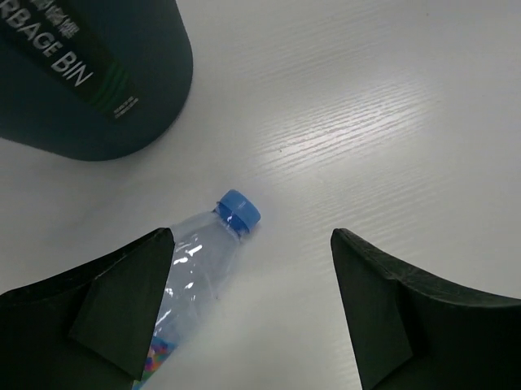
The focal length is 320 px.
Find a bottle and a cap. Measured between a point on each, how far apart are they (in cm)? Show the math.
Bottle: pixel (207, 239), depth ≈ 24.6 cm
Cap: pixel (236, 210), depth ≈ 22.0 cm
Gap in the image plane ≈ 3.4 cm
Depth gap = 24.6 - 22.0 = 2.6 cm
Total distance = sqrt(gap in the image plane^2 + depth gap^2) = sqrt(3.4^2 + 2.6^2) = 4.3 cm
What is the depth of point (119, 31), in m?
0.152
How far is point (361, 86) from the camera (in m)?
0.260
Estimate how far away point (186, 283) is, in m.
0.246
